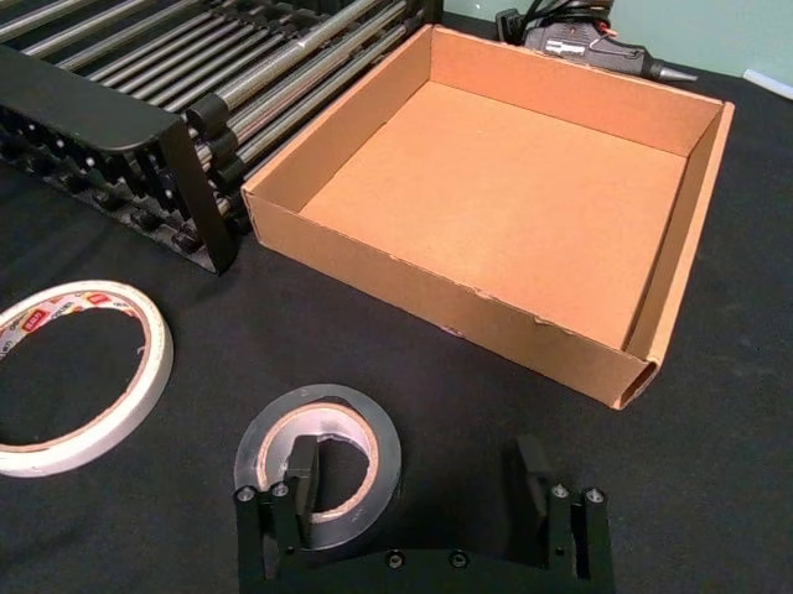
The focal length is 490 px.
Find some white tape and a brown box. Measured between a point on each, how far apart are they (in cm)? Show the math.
White tape: pixel (74, 370), depth ≈ 22.3 cm
Brown box: pixel (408, 290), depth ≈ 22.7 cm
Difference in the image plane ≈ 15.8 cm
Depth difference = 22.7 - 22.3 = 0.4 cm
Straight-line distance = √(difference in the image plane² + depth difference²) = √(15.8² + 0.4²) = 15.8 cm
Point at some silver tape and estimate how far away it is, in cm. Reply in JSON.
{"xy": [385, 463], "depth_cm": 18.4}
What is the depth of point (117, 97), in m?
0.20
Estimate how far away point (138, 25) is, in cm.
36.5
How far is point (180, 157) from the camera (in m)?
0.20
